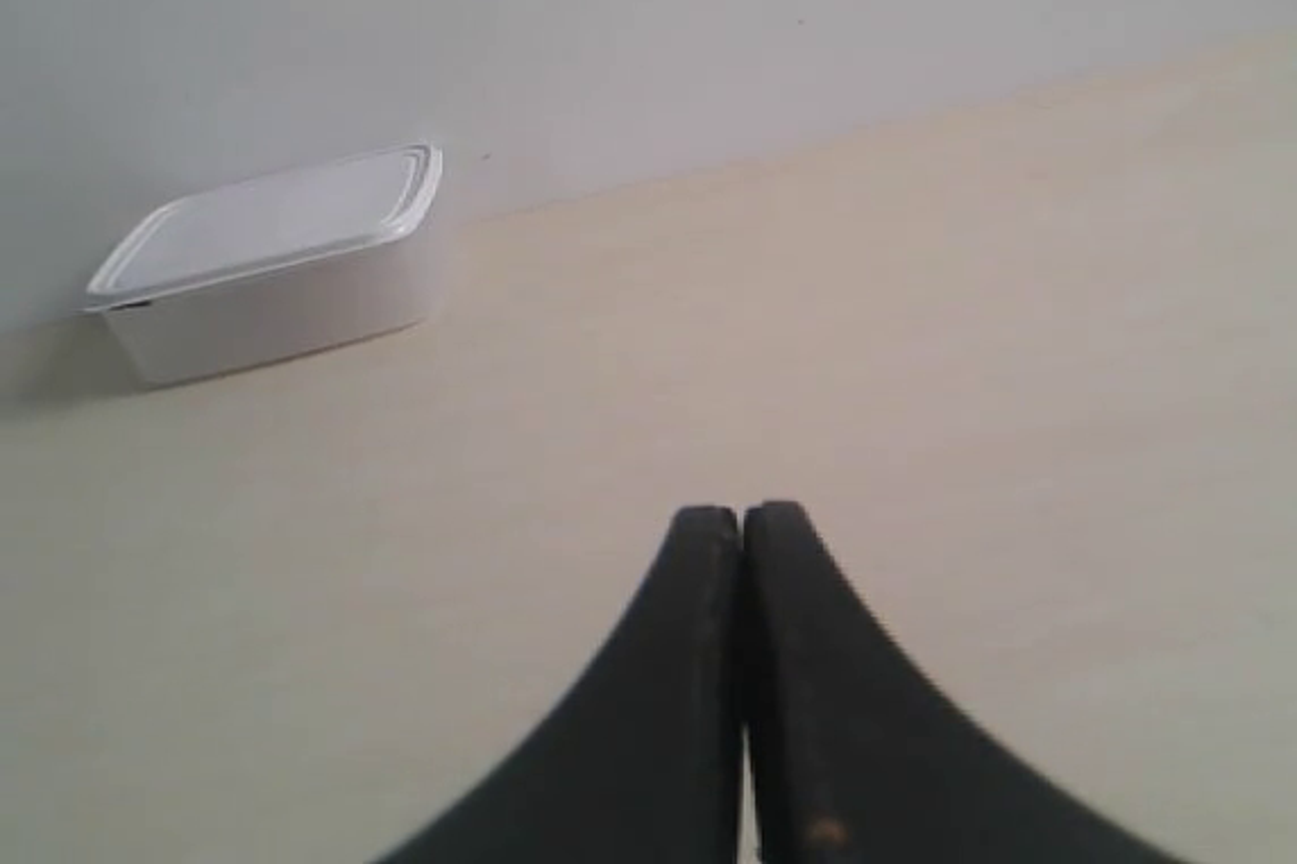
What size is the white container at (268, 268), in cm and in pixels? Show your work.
Real size ≈ 18.3 cm
Edge pixels: (90, 311), (440, 227)
Size in the image = √((440 - 90)² + (311 - 227)²) = 360 px
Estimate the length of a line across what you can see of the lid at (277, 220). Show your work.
Real size ≈ 18.9 cm
Edge pixels: (104, 264), (438, 180)
Size in the image = √((438 - 104)² + (264 - 180)²) = 344 px
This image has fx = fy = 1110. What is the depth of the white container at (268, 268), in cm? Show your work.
Distance = focal length · real size / size in the image = 1110 · 18.3 / 360 = 56.4 cm
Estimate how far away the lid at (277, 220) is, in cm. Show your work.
Distance = focal length · real size / size in the image = 1110 · 18.9 / 344 = 61.0 cm
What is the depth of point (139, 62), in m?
0.652
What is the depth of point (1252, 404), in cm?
40.5
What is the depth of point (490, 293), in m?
0.620
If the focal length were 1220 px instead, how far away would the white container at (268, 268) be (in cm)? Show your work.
Distance = focal length · real size / size in the image = 1220 · 18.3 / 360 = 62.0 cm
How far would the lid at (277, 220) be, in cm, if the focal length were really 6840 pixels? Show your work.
Distance = focal length · real size / size in the image = 6840 · 18.9 / 344 = 375.8 cm
